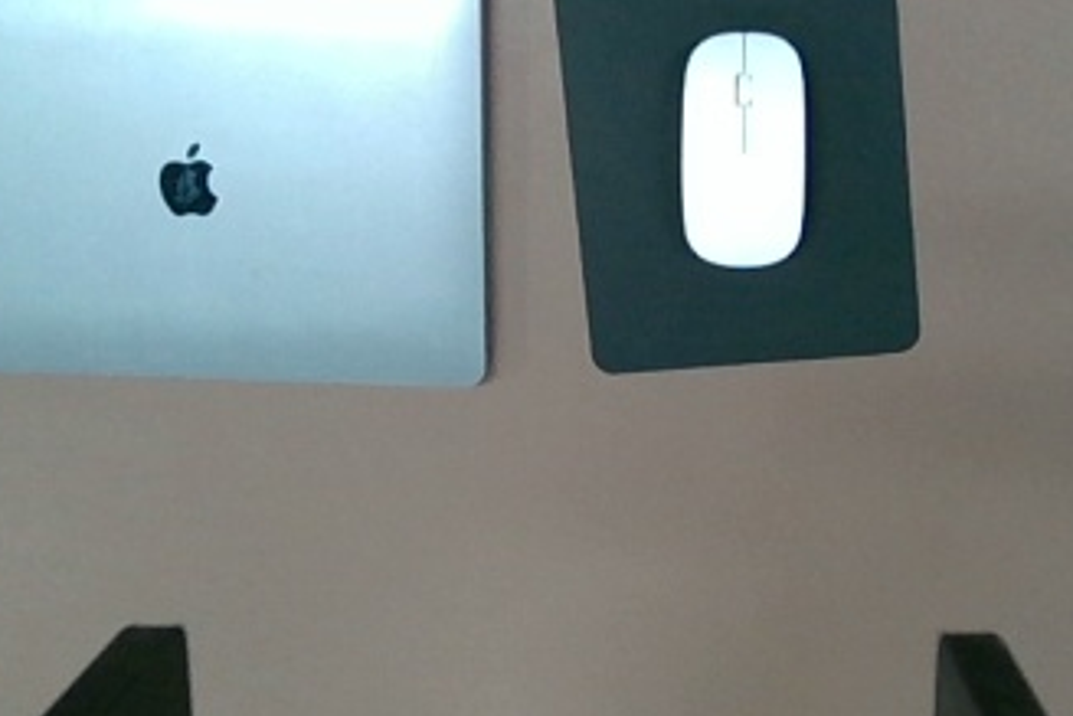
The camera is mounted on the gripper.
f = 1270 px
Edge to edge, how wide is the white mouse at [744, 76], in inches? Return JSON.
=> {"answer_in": 2.3}
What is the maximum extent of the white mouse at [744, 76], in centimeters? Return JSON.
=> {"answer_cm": 11.3}
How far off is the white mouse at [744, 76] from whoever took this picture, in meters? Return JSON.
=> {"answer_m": 0.602}
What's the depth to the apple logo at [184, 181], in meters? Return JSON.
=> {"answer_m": 0.635}
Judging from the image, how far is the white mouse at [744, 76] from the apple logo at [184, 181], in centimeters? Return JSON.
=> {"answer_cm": 28.4}
